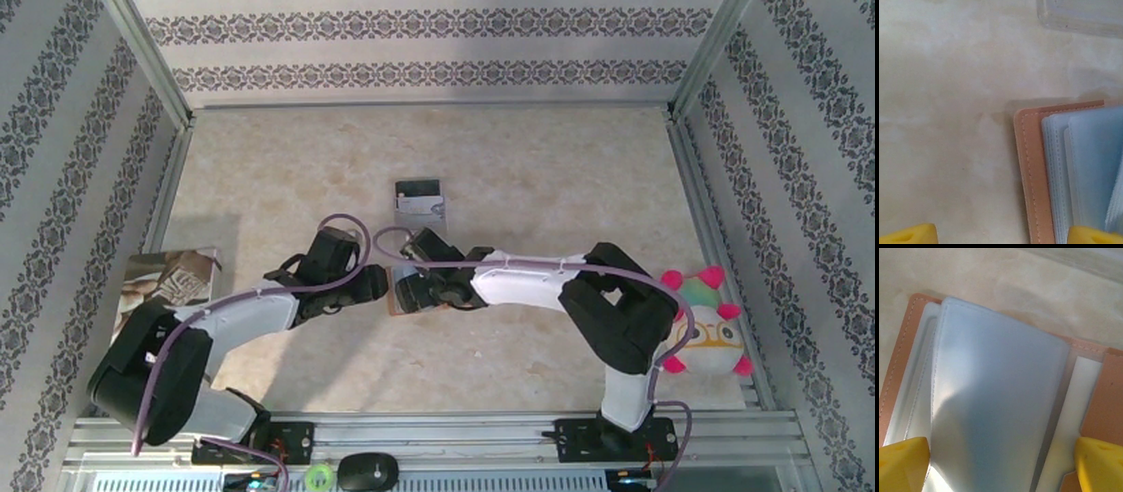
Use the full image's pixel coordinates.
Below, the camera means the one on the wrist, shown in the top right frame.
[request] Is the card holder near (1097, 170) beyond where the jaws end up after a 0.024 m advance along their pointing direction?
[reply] yes
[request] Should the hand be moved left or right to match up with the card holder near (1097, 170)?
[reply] right
